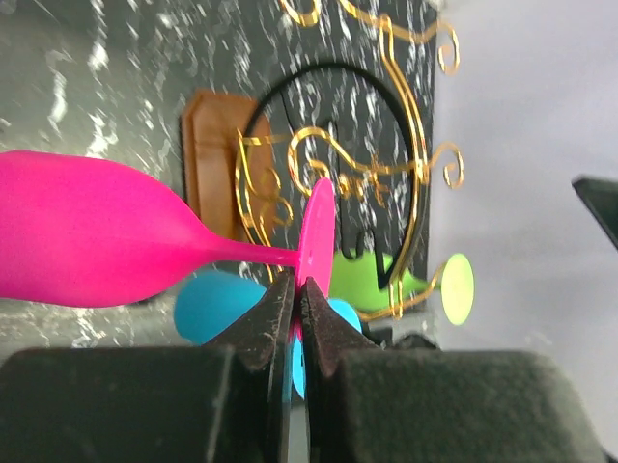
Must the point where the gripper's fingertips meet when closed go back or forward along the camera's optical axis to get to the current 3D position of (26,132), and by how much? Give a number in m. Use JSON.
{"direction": "forward", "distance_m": 0.219}

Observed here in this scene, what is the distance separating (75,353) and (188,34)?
1.746 ft

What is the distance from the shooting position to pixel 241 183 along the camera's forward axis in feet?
1.676

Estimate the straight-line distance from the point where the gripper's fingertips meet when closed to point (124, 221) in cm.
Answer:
8.1

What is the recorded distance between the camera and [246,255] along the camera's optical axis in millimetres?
172

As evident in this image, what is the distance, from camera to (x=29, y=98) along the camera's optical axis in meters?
0.370

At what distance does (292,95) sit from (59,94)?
32.5cm

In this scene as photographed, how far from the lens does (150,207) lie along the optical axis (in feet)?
0.562

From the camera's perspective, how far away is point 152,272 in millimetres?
171

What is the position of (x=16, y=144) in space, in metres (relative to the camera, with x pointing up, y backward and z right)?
(0.087, -0.363, -0.277)

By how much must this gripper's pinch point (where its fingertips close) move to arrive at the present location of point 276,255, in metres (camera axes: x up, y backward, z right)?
(0.010, -0.005, -0.009)

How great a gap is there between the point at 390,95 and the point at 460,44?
0.721 m

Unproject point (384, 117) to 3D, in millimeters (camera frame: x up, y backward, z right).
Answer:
(236, -762, 167)

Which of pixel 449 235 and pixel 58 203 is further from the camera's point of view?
pixel 449 235

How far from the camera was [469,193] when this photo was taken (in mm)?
858

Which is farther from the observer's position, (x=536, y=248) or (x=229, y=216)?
(x=536, y=248)

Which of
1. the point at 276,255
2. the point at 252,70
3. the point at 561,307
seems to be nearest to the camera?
the point at 276,255

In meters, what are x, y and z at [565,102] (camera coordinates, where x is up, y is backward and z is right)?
(0.254, -0.722, 0.508)

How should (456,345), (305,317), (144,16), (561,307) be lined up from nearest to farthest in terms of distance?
(305,317)
(144,16)
(561,307)
(456,345)

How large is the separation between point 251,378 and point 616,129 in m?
0.860

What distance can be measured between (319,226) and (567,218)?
0.750 metres

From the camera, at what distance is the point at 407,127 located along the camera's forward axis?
1.044ft

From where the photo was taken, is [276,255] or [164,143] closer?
[276,255]

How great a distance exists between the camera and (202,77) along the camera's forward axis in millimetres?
493

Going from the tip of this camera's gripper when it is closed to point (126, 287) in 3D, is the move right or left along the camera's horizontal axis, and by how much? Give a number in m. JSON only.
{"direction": "left", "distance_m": 0.077}

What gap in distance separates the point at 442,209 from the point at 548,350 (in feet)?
1.201

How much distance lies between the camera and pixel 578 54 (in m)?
0.711
